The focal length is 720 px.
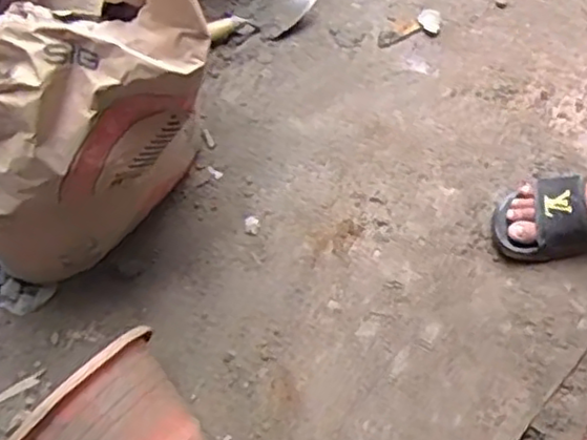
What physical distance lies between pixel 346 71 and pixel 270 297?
38.8cm

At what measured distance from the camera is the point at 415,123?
1.09m

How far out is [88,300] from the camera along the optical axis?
1.03m

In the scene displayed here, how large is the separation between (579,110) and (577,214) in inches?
8.58

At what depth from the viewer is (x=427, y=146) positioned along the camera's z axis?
1066mm

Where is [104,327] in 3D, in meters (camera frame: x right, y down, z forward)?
(-0.251, 0.145, 1.010)

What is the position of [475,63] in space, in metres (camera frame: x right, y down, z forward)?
(0.290, -0.248, 1.118)

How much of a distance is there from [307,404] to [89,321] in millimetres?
317

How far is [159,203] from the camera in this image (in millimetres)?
1056

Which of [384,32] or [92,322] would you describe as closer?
[92,322]

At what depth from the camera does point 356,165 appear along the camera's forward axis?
107.1cm

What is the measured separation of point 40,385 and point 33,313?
10.2 cm

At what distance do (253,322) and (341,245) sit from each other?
0.538ft

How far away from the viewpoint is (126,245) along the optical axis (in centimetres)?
105.0

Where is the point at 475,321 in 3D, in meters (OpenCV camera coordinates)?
(0.250, 0.139, 0.964)

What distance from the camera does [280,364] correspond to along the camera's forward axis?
96.2cm

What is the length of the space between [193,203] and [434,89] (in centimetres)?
40.6

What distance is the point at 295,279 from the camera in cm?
100.7

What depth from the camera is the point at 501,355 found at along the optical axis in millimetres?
943
